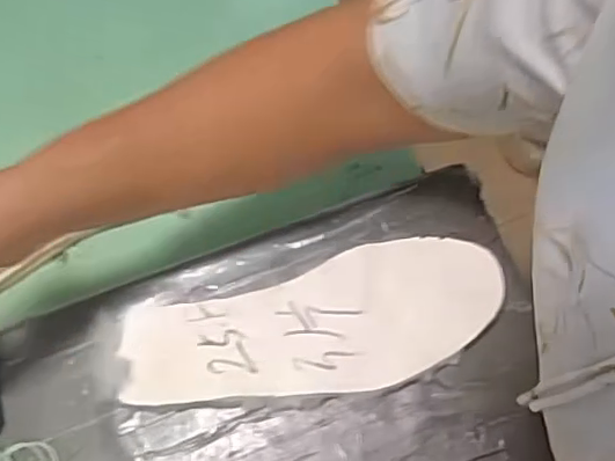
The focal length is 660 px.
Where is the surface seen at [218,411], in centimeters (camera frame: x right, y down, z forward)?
(-5.9, 12.1, 44.3)

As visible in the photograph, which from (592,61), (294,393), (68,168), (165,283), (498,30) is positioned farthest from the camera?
(165,283)

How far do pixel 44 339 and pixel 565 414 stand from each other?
1.136ft

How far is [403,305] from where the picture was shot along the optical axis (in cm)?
44.9

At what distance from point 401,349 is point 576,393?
5.51 inches

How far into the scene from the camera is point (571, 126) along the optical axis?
0.279 meters

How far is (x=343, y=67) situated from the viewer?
361 mm

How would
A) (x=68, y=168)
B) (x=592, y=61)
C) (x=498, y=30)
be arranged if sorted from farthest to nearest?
(x=68, y=168) → (x=498, y=30) → (x=592, y=61)

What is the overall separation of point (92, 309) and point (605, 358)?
1.109 ft

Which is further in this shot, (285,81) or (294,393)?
(294,393)

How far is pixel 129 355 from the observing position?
446mm

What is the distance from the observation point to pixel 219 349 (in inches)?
17.51

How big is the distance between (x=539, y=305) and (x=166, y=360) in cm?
24.4

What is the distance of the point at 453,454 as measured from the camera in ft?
1.392

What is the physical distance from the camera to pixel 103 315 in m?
0.468

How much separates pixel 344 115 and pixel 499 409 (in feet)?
0.737

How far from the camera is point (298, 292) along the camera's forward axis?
1.487 ft

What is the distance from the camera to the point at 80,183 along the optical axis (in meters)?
0.358

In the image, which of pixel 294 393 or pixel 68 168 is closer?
pixel 68 168

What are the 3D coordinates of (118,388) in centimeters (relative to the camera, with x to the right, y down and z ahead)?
(-12.4, 10.4, 43.9)

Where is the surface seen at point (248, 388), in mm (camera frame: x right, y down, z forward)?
(-38, 103, 432)

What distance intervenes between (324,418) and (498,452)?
0.115 m

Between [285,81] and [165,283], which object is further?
[165,283]
